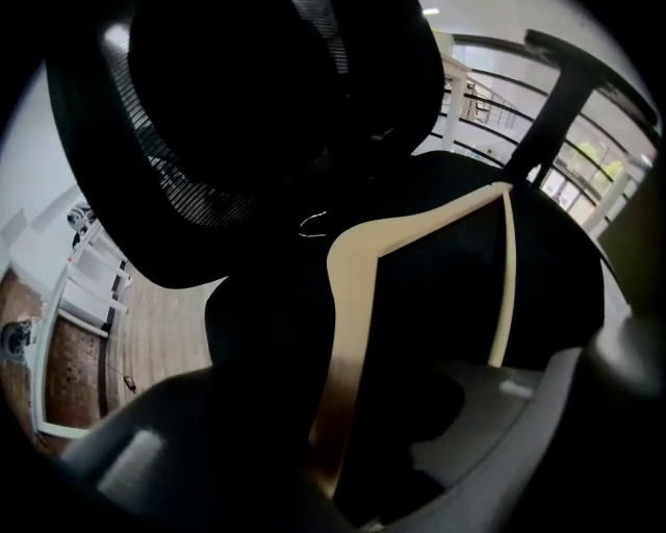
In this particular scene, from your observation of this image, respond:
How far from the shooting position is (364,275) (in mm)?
135

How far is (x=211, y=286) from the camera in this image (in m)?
0.75

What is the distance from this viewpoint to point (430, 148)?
1.02 m
